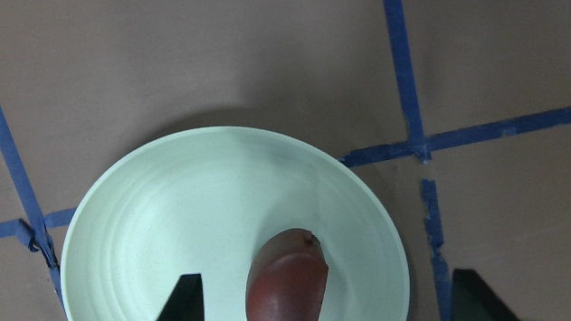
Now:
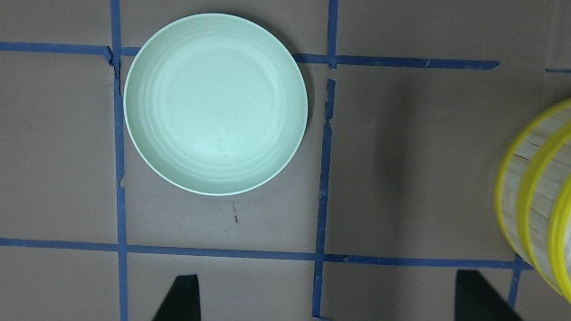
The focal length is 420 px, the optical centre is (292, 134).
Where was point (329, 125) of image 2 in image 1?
[442, 256]
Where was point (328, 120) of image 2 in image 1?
[438, 250]
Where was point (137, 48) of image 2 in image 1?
[70, 210]
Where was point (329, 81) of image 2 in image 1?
[424, 184]
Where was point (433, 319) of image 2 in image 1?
out of view
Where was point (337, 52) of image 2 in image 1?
[426, 131]
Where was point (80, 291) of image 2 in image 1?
out of view
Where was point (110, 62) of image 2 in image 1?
[33, 245]
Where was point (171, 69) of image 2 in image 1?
[137, 235]
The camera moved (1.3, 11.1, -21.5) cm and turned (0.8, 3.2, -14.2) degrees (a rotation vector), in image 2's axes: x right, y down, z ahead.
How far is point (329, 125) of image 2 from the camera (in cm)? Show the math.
Same point in image 1: (442, 256)
Lens distortion: small
Corrected for the turn = (442, 256) rotated by (-0.8, -3.2, 14.2) degrees = (382, 290)
Parallax in y = 290 − 125 = 165 px
Pixels from centre = 290 − 134 = 156 px
Depth = (focal length × move down − pixels from centre × move ahead) / parallax = (420 × 11.1 − 156 × (-21.5)) / 165 = (4662 − (-3354)) / 165 = 8016 / 165 = 48.6 cm
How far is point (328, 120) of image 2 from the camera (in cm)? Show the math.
Same point in image 1: (438, 250)
Lens distortion: small
Corrected for the turn = (438, 250) rotated by (-0.8, -3.2, 14.2) degrees = (380, 284)
Parallax in y = 284 − 120 = 164 px
Pixels from centre = 284 − 134 = 150 px
Depth = (focal length × move down − pixels from centre × move ahead) / parallax = (420 × 11.1 − 150 × (-21.5)) / 164 = (4662 − (-3225)) / 164 = 7887 / 164 = 48.1 cm
